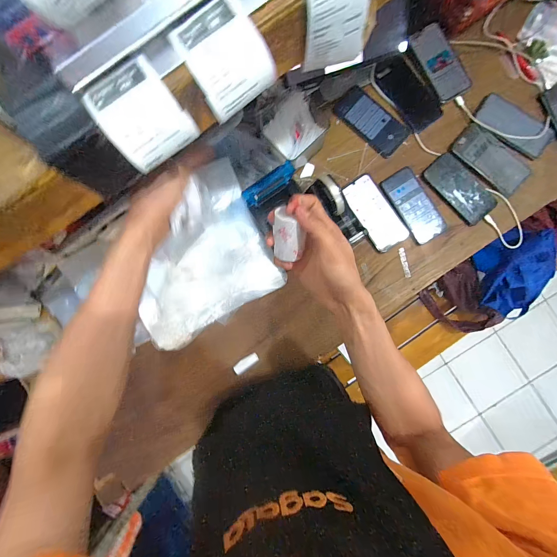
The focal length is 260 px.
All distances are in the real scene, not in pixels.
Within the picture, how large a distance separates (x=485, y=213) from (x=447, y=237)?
9.3cm

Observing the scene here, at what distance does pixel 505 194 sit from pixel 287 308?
21.25 inches

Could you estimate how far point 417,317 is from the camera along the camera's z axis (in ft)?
2.943

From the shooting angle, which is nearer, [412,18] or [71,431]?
[71,431]

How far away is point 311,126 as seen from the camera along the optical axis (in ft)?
1.785

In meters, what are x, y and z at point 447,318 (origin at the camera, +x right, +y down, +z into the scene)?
(0.541, 0.129, 0.844)

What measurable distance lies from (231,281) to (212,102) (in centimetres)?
37.5

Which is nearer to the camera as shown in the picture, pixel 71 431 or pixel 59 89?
pixel 59 89

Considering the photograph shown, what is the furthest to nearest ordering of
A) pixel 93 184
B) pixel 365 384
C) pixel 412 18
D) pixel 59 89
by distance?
pixel 412 18 → pixel 365 384 → pixel 93 184 → pixel 59 89

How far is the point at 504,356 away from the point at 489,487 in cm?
149.7

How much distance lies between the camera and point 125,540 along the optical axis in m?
0.442

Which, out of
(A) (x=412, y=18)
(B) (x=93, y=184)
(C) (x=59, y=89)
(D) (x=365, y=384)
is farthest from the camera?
(A) (x=412, y=18)

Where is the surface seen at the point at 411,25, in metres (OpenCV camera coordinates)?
(0.277, -0.527, 0.548)

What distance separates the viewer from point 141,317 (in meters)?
0.551

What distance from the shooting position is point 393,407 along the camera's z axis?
338 millimetres

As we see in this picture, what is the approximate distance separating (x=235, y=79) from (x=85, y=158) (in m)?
0.132

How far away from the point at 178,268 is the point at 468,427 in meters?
1.549

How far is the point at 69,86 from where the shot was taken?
0.188 m

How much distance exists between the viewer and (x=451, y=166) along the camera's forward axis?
564mm

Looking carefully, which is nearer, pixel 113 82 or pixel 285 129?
pixel 113 82

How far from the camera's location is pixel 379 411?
34.8cm

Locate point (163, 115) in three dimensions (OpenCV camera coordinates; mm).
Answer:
(-90, -128, 205)

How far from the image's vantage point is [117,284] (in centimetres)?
27.5
